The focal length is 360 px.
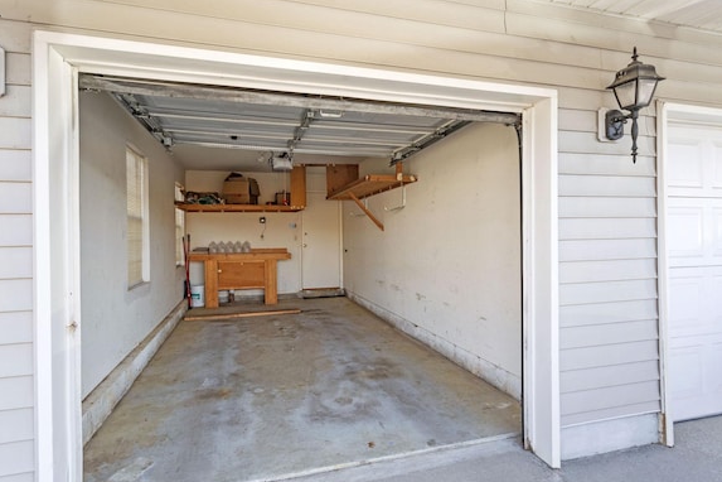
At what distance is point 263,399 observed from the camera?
120 inches

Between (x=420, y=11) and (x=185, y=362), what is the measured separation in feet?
12.9

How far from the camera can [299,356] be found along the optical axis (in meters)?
4.19

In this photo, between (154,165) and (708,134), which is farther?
(154,165)

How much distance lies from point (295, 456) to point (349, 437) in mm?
396

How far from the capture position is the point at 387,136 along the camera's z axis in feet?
12.6

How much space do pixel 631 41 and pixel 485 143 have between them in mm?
1231

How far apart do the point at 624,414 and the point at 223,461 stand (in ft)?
8.26

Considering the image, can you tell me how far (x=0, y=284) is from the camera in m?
1.42

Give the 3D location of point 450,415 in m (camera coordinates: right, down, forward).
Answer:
(0.68, 1.33, 2.75)

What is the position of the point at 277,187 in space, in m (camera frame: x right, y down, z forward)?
(-1.90, -1.21, 8.27)

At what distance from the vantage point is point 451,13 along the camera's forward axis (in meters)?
2.00

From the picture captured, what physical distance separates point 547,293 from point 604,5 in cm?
175

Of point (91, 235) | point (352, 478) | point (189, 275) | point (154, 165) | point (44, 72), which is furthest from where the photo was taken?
point (189, 275)

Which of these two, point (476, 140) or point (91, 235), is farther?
point (476, 140)

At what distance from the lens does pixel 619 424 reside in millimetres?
2315

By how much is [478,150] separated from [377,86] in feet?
6.10

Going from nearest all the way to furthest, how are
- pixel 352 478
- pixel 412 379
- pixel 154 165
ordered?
pixel 352 478, pixel 412 379, pixel 154 165

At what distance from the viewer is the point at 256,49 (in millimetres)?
1710

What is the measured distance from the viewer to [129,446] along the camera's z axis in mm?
2309

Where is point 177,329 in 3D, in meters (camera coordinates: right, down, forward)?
(-2.74, 1.32, 5.34)

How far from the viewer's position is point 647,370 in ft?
7.73

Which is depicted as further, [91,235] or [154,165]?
[154,165]
